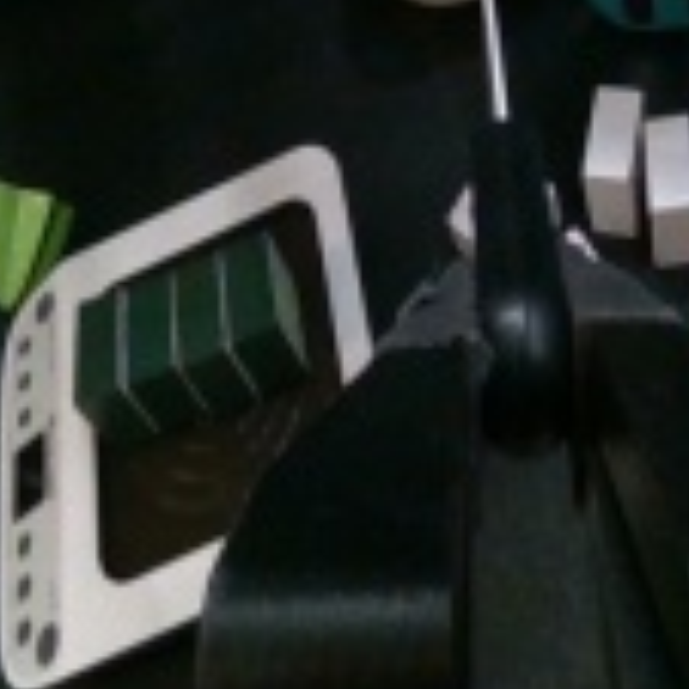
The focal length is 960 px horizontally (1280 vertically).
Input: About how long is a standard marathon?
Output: About 42.2 kilometres
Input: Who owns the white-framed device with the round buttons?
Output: I can't tell from the photo.
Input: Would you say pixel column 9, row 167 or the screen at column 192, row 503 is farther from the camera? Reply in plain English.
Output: Comparing how far pixel column 9, row 167 and the screen at column 192, row 503 are from the camera, the farther is pixel column 9, row 167.
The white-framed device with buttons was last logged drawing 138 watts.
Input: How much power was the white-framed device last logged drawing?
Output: It was last logged drawing 138 watts.
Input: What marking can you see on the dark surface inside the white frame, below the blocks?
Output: There are faint curved lines on it, like parts of rings.
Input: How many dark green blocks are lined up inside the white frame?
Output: There are four dark green blocks in the row.
